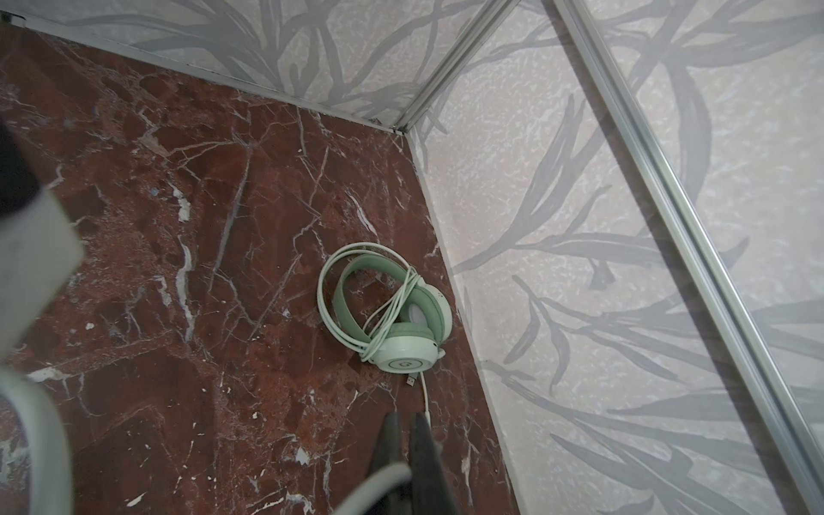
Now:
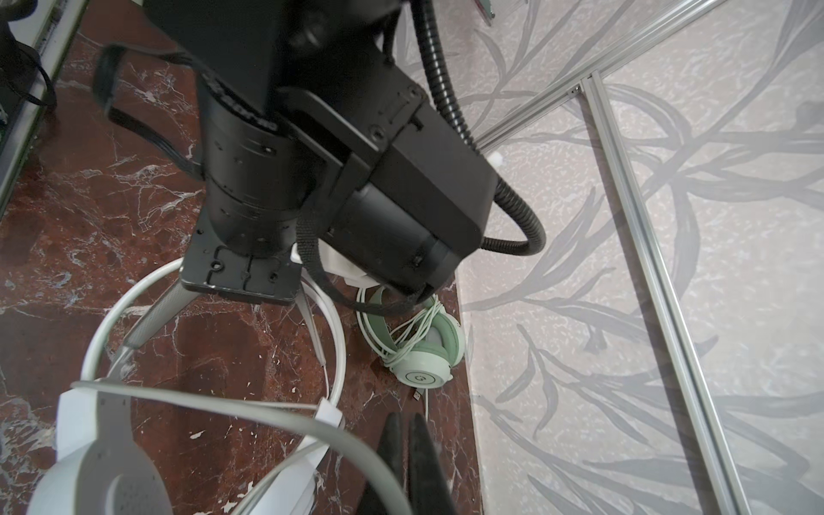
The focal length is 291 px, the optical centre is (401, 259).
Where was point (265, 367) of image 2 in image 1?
[213, 400]
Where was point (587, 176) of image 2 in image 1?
[561, 82]
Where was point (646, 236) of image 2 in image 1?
[641, 137]
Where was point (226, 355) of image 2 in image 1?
[158, 400]
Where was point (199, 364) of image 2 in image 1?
[122, 419]
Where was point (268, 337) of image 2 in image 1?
[209, 365]
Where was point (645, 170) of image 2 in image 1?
[630, 53]
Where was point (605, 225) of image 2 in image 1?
[592, 137]
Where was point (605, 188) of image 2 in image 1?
[584, 91]
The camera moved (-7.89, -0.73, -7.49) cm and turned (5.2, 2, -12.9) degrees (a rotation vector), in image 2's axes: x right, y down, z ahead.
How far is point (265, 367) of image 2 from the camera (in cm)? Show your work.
Match in image 1: (213, 400)
Lens distortion: small, but non-square pixels can throw off triangulation
Depth ≈ 38.9 cm
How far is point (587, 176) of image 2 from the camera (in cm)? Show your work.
Match in image 1: (561, 82)
Lens distortion: small, but non-square pixels can throw off triangulation
Depth ≈ 60.0 cm
